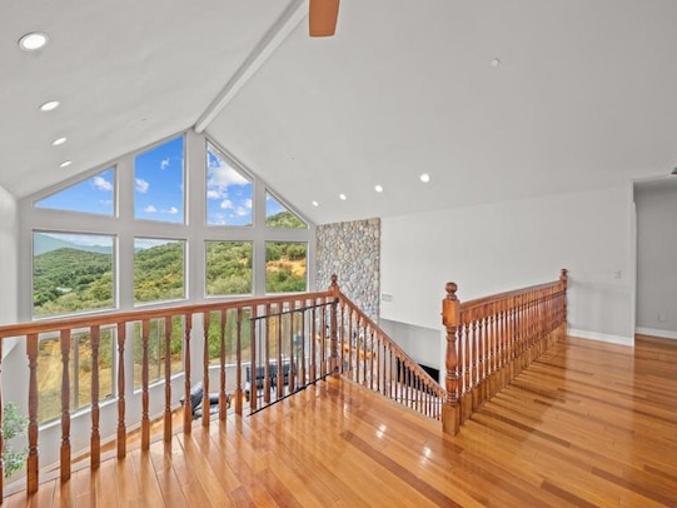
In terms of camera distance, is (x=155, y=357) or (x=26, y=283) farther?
(x=155, y=357)

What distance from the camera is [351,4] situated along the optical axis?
3.21 meters

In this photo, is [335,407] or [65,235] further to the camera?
[65,235]

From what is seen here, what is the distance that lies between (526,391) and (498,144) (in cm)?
319

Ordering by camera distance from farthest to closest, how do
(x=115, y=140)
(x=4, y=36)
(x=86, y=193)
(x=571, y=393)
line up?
1. (x=86, y=193)
2. (x=115, y=140)
3. (x=571, y=393)
4. (x=4, y=36)

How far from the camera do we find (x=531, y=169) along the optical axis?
4804 mm

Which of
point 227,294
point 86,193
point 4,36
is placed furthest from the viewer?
point 227,294

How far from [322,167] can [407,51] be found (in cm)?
305

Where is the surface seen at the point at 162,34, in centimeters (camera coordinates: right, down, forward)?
(-148, -183, 263)

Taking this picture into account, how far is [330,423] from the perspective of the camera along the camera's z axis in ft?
7.70

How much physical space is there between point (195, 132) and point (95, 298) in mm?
3876

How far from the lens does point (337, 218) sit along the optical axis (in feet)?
27.3

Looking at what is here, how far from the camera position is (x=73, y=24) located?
79.5 inches

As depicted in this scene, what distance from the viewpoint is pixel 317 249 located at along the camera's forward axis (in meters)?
9.03

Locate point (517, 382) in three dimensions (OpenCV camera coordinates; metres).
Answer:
(1.71, 1.24, 3.18)

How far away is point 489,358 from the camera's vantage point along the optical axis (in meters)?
2.85

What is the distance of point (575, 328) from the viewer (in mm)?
4973

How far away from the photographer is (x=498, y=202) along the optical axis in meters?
5.75

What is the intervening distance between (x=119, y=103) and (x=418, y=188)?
15.5ft

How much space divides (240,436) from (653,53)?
4.77m

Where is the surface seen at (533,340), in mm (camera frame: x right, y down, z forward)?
(2243, 1009, 3829)

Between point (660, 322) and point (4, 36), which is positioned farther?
point (660, 322)

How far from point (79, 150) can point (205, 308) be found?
12.2ft
